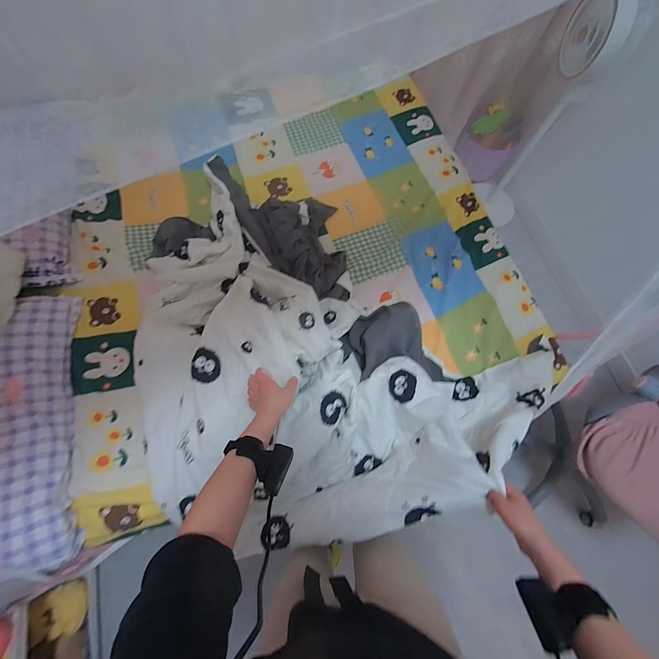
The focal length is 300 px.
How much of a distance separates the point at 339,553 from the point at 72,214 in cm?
156.3

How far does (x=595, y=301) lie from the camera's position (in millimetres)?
1503

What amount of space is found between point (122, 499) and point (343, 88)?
63.09 inches

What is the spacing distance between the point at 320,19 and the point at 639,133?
123.0 centimetres

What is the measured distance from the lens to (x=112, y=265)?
0.953m

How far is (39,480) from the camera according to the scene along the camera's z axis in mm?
661

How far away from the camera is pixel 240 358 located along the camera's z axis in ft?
2.390

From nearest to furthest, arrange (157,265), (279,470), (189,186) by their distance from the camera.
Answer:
(279,470), (157,265), (189,186)

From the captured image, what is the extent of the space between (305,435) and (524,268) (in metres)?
1.833

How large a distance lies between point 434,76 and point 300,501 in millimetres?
1821

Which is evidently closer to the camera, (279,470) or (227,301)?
(279,470)

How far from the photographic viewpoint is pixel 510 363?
0.865 metres

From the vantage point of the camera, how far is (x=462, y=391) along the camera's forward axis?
2.767ft

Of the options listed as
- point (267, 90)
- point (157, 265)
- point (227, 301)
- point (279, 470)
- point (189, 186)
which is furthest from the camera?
point (267, 90)

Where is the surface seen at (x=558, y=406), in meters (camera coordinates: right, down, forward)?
(1.088, 0.365, 1.404)

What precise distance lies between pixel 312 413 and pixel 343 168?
2.949 ft

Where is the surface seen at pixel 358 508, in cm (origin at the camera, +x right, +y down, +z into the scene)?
(6.9, 42.0, 69.5)

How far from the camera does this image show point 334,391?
0.736 metres

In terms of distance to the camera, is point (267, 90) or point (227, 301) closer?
point (227, 301)

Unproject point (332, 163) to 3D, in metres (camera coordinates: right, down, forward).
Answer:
(0.012, -0.631, 1.122)

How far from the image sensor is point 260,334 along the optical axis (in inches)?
27.89

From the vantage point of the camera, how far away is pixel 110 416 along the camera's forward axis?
30.82 inches

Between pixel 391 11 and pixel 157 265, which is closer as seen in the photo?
pixel 157 265
